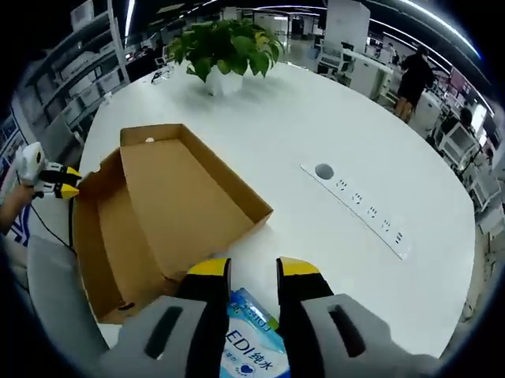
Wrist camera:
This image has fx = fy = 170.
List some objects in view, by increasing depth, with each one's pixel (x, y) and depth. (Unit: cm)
brown cardboard box: [162, 202]; 20.9 cm
white power strip: [391, 232]; 22.7 cm
white cabinet: [367, 79]; 173.6 cm

